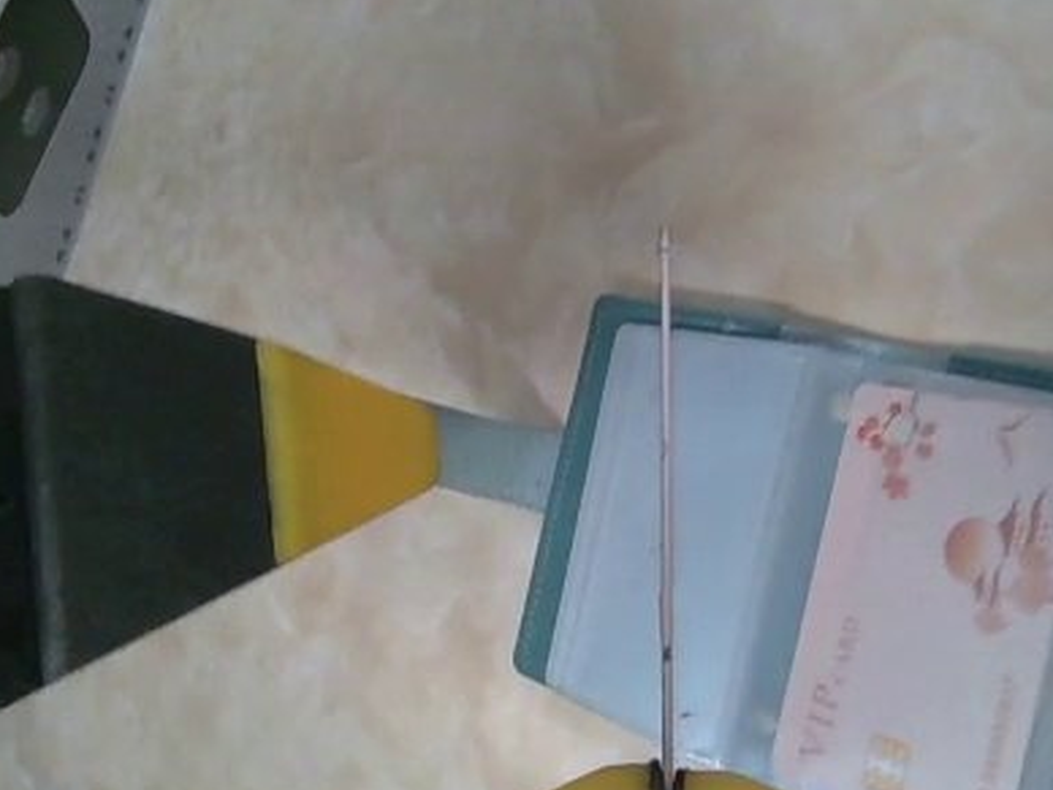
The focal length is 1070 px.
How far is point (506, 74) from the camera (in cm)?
33.6
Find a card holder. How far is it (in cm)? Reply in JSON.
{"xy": [763, 384], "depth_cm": 24.4}
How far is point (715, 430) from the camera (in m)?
0.25
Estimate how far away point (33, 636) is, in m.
0.16
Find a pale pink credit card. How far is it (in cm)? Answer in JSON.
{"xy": [956, 509], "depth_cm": 21.0}
